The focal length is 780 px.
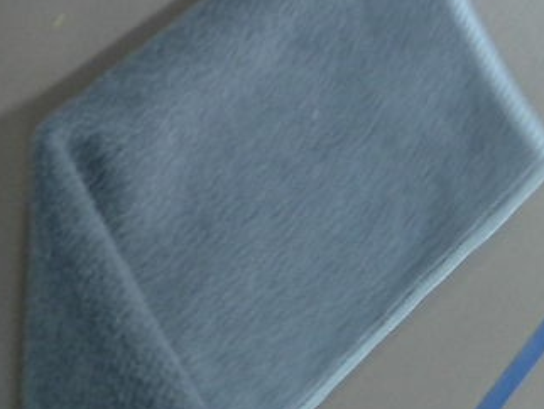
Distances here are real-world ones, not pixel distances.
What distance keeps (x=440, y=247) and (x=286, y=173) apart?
0.069 meters

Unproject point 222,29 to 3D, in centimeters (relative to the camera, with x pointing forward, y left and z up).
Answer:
(22.1, 1.4, 5.0)

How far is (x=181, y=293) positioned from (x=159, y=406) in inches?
1.93

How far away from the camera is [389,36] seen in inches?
9.79

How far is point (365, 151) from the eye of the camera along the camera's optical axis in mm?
250

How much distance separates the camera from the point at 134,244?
218mm

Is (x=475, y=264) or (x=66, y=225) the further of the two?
(x=475, y=264)

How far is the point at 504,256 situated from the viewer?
29.1 centimetres

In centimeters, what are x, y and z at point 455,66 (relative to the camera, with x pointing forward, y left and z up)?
(26.3, -6.0, 4.5)

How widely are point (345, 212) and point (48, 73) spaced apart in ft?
0.333

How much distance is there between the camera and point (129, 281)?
206mm

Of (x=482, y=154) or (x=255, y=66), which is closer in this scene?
(x=255, y=66)

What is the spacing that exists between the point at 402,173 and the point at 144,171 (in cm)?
8.8

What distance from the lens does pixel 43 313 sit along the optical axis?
0.675ft

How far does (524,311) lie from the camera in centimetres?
30.0

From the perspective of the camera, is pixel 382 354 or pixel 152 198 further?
pixel 382 354

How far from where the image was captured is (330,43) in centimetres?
23.9

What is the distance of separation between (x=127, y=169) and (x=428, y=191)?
0.344 ft

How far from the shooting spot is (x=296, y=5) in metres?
0.231

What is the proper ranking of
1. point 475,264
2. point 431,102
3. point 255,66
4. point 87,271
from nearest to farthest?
1. point 87,271
2. point 255,66
3. point 431,102
4. point 475,264

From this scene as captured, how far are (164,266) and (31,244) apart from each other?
38 millimetres

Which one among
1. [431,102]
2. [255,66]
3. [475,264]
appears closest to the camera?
[255,66]

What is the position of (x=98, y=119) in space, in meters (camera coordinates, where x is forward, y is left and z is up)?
(0.209, 0.047, 0.023)
